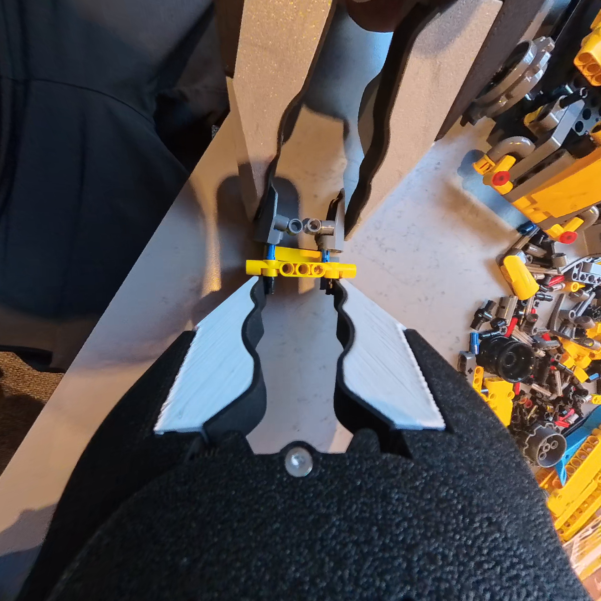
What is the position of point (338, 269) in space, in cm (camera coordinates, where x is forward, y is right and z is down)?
(13.1, 2.0, -1.6)

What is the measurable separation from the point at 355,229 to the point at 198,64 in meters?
0.283

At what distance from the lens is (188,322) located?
15.0 cm

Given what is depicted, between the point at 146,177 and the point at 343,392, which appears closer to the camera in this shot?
the point at 343,392

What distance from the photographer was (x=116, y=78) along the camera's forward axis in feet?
0.724

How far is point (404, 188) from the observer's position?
6.45 inches

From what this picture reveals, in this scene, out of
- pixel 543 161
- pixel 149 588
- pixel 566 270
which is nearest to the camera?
pixel 149 588

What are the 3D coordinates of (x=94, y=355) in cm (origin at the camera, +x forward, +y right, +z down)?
(14.3, -11.7, 3.1)

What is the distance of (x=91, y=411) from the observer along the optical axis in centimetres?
14.7

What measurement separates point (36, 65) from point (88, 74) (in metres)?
0.031

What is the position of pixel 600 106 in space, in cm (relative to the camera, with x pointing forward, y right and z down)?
(14.5, 17.3, -11.2)

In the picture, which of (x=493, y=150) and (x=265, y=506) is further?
(x=493, y=150)

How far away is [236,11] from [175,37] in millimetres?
245

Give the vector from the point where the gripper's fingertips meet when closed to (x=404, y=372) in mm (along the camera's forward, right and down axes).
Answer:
(-76, 32, 36)

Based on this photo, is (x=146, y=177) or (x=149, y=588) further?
(x=146, y=177)

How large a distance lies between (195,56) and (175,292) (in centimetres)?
27.8

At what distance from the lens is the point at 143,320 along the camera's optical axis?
0.145 m

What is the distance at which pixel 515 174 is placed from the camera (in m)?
0.150

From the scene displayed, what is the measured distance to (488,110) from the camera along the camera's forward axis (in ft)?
0.473

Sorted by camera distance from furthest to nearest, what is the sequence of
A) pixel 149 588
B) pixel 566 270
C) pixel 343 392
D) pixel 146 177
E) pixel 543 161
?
pixel 146 177, pixel 566 270, pixel 543 161, pixel 343 392, pixel 149 588

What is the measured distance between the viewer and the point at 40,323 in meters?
0.230

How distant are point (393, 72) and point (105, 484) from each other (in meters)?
0.148

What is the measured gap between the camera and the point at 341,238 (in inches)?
5.49

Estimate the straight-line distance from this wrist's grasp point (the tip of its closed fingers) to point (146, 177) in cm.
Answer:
19.7

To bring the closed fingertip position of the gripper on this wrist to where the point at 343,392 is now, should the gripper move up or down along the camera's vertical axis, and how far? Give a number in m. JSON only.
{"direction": "down", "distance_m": 0.040}

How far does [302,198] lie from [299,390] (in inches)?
4.88

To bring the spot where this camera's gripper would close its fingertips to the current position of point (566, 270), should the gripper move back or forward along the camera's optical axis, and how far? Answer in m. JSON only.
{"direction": "forward", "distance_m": 0.041}
